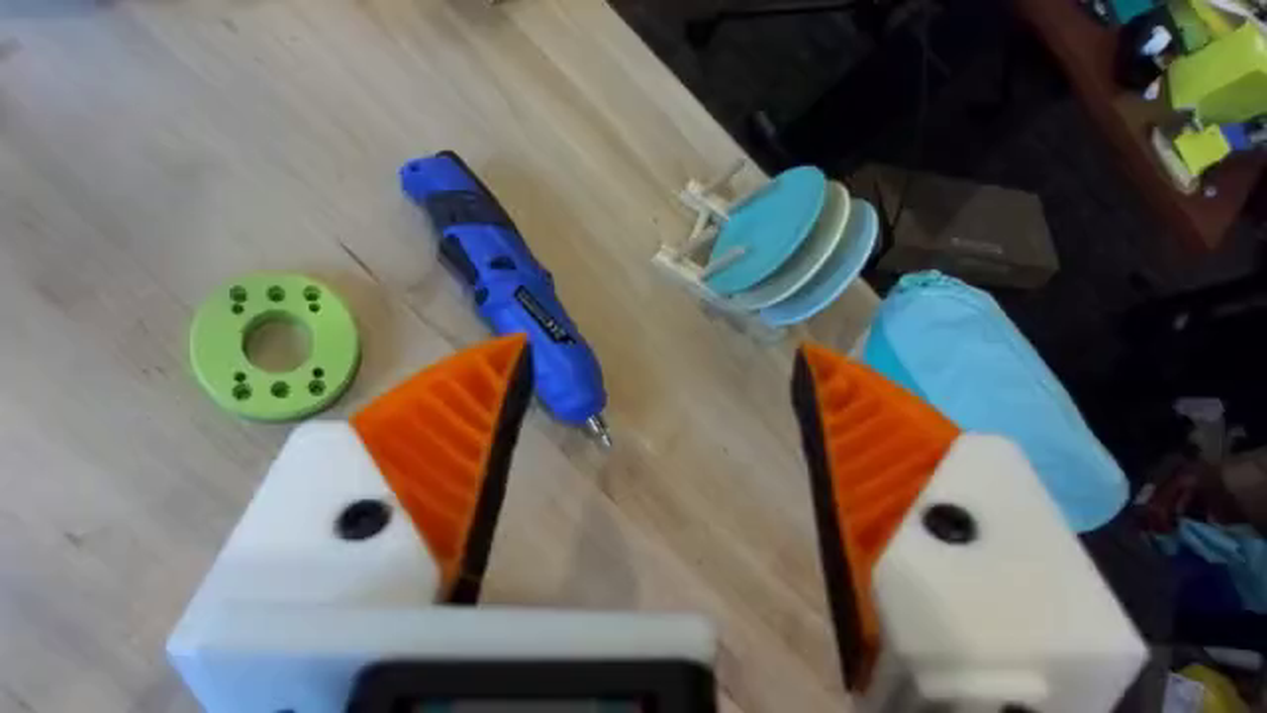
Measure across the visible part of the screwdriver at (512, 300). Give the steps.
True span ≈ 5.3 cm
Opposite edges: (486, 319), (549, 275)
Span in the image = sqrt((549 - 486)^2 + (319 - 275)^2) = 77 px
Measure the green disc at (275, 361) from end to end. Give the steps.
True span ≈ 8.9 cm
Opposite edges: (275, 274), (275, 420)
Span in the image = 420 - 274 = 146 px
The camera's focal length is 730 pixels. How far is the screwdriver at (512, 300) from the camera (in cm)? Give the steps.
Distance = focal length * true span / span in the image = 730 * 5.3 / 77 = 50.2 cm
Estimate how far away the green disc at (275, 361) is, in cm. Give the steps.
Distance = focal length * true span / span in the image = 730 * 8.9 / 146 = 44.5 cm
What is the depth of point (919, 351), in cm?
54.9
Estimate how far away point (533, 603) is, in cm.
47.0
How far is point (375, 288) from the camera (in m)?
0.482
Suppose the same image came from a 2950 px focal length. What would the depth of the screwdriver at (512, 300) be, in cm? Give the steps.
Distance = focal length * true span / span in the image = 2950 * 5.3 / 77 = 203.1 cm
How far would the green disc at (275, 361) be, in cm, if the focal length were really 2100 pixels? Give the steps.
Distance = focal length * true span / span in the image = 2100 * 8.9 / 146 = 128.0 cm
